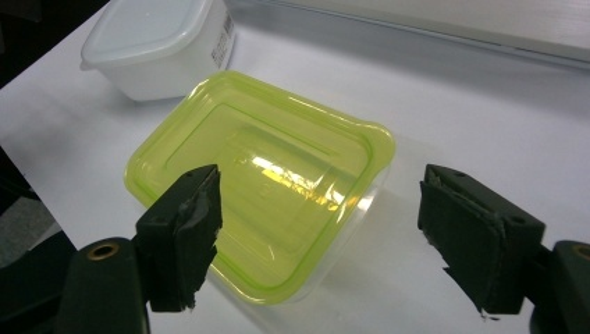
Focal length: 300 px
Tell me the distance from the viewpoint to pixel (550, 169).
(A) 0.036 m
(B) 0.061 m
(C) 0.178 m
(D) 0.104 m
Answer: C
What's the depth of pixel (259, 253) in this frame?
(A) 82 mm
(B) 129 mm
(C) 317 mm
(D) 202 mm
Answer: D
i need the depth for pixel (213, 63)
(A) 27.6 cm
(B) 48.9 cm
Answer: A
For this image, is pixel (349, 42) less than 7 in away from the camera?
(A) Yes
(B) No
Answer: B
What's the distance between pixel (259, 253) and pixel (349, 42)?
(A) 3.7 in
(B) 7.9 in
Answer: B
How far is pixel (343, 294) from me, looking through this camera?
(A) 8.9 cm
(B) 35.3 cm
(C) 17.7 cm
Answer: C
